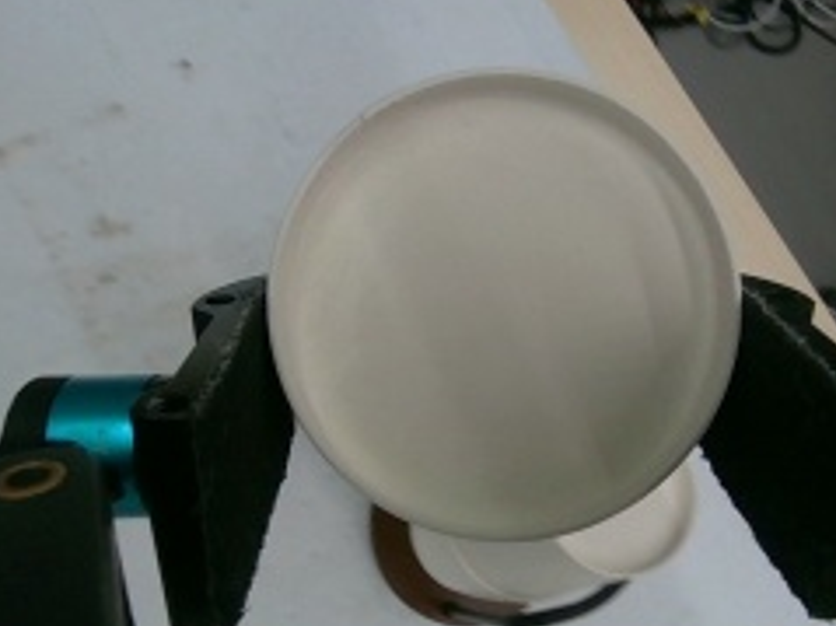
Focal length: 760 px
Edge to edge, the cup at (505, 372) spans 59 mm.
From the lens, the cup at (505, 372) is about 99 mm away.
